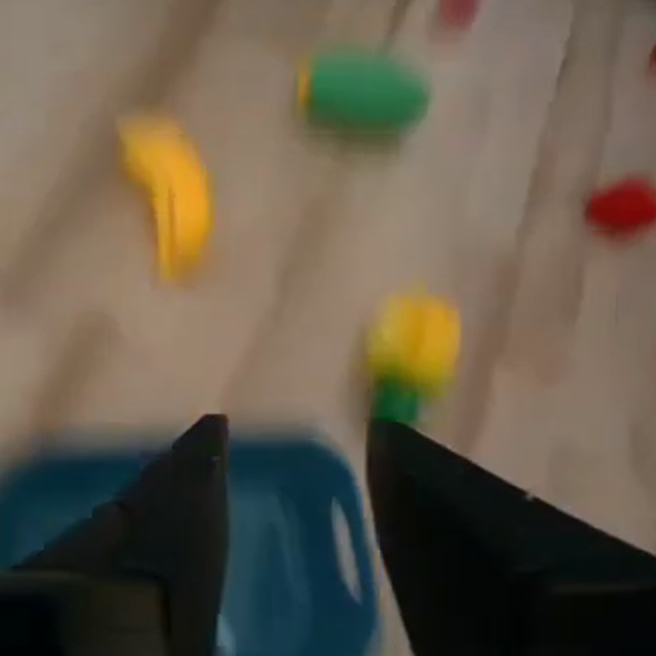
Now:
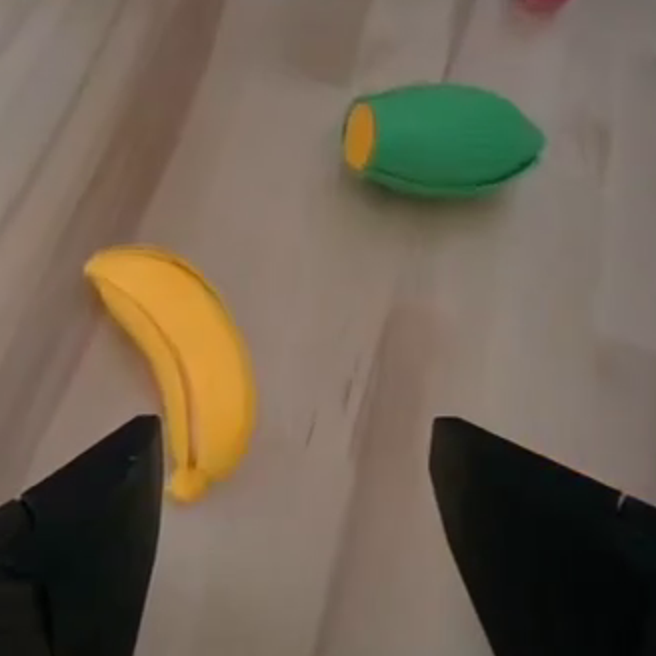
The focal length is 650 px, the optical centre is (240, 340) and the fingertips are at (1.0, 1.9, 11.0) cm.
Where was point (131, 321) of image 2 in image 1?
[143, 160]
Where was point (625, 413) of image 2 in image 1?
[470, 273]
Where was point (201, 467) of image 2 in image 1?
[177, 245]
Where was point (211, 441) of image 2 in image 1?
[184, 229]
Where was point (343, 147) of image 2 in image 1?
[295, 92]
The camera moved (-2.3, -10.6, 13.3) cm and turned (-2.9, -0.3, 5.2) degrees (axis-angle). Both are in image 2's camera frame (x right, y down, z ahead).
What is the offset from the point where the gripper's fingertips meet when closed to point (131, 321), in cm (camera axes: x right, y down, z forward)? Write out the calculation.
Match in image 1: (143, 160)
Lens distortion: small
Corrected for the turn = (143, 160) rotated by (2.9, 0.3, -5.2) degrees = (127, 134)
Parallax in y = 134 - 321 = -187 px
Pixels from centre = 134 - 340 = -206 px
Depth = (focal length * move down - pixels from centre * move ahead) / parallax = (650 * (-10.6) - (-206) * 13.3) / (-187) = (-6890 - (-2739.8)) / (-187) = -4150.2 / (-187) = 22.2 cm
Right of the camera = (x - centre x) * depth / focal length = (131 - 240) * 22.2 / 650 = -3.7 cm
Down from the camera = (y - centre y) * depth / focal length = (321 - 340) * 22.2 / 650 = -0.6 cm
Offset = (right, down, depth) - fingertips = (-3.7, -0.6, 22.2) - (1.0, 1.9, 11.0) = (-4.7, -2.5, 11.2) cm
Would closing now pinch that exact spot? no
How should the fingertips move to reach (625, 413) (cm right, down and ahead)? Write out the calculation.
Match in image 1: (470, 273)
Lens distortion: small
Corrected for the turn = (470, 273) rotated by (2.9, 0.3, -5.2) degrees = (467, 218)
Parallax in y = 218 - 413 = -195 px
Pixels from centre = 218 - 340 = -122 px
Depth = (focal length * move down - pixels from centre * move ahead) / parallax = (650 * (-10.6) - (-122) * 13.3) / (-195) = (-6890 - (-1622.6)) / (-195) = -5267.4 / (-195) = 27.0 cm
Right of the camera = (x - centre x) * depth / focal length = (625 - 240) * 27.0 / 650 = 16.0 cm
Down from the camera = (y - centre y) * depth / focal length = (413 - 340) * 27.0 / 650 = 3.0 cm
Offset = (right, down, depth) - fingertips = (16.0, 3.0, 27.0) - (1.0, 1.9, 11.0) = (15.0, 1.1, 16.0) cm
Would closing now pinch that exact spot? no
